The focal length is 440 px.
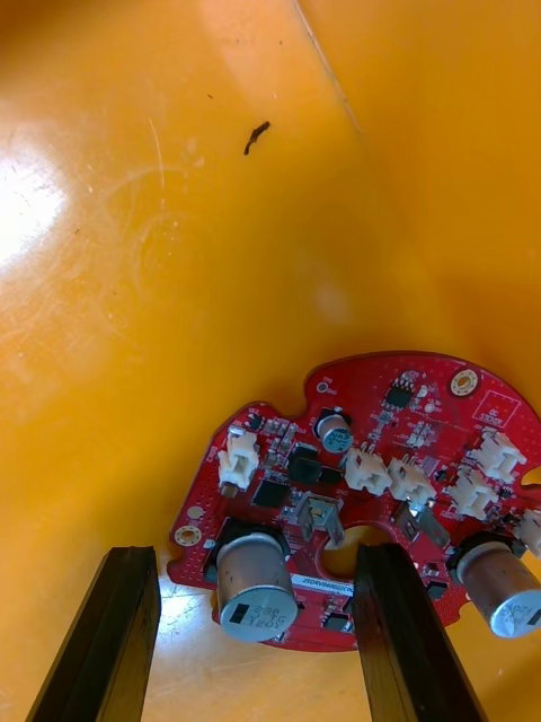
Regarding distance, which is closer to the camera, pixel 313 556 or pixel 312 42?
pixel 312 42

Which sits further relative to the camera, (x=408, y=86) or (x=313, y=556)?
(x=313, y=556)

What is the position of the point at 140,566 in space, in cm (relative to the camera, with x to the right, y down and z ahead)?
(-2.5, 4.6, 9.3)

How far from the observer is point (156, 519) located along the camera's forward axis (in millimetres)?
104

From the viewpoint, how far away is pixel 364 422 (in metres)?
0.093

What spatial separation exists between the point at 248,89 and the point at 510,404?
8.5 centimetres

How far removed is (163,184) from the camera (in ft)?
0.285

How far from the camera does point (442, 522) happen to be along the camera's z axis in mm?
107

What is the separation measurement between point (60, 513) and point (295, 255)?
0.078 meters

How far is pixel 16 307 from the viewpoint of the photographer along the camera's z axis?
0.285 feet

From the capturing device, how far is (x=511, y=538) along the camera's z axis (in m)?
0.112

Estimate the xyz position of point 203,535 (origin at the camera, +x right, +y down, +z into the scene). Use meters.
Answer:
(-0.013, 0.042, 0.100)

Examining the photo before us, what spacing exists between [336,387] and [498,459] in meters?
0.039

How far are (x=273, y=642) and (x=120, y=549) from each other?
5.1 centimetres

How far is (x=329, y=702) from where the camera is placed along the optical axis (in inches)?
5.13

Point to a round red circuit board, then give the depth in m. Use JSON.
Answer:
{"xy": [382, 440], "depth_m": 0.095}

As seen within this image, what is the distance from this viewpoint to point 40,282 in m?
0.087
